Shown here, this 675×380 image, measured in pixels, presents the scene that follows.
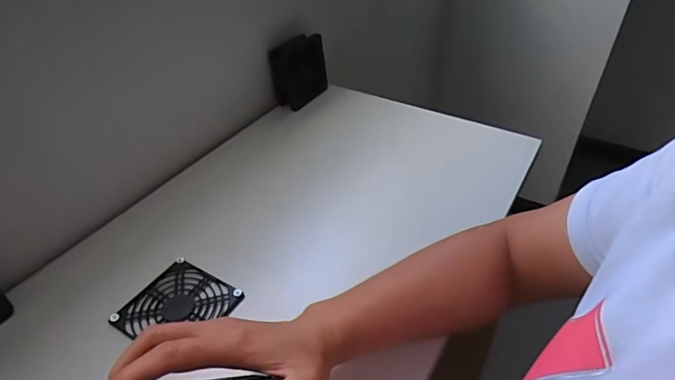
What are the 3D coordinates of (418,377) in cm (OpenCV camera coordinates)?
(6.9, 15.9, 37.4)

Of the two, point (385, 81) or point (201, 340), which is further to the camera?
point (385, 81)

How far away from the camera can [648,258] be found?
0.832 feet

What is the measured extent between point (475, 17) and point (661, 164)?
113.6 cm

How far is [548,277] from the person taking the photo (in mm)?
378

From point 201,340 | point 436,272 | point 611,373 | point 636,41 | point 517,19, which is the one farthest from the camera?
point 636,41

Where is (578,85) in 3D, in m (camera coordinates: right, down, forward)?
(0.840, -0.363, 1.540)

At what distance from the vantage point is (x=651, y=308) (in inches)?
9.18

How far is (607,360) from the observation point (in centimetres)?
23.9

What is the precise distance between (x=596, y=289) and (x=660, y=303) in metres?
0.06

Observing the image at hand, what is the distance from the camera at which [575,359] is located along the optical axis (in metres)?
0.26

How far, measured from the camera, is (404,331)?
14.41 inches

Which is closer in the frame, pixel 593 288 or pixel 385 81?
pixel 593 288

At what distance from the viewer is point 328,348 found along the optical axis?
0.32m

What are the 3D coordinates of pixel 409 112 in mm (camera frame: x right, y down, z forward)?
(116, -125, 712)

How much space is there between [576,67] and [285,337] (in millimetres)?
1534

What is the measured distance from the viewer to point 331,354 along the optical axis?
32.1 centimetres

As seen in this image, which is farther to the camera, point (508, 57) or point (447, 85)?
point (447, 85)

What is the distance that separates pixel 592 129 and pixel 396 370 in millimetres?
1625

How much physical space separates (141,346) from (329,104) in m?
0.53

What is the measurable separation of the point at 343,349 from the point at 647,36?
5.256 ft

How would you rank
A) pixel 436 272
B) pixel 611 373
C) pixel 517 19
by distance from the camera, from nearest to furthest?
pixel 611 373 < pixel 436 272 < pixel 517 19

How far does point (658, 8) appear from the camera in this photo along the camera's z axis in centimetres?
136.5
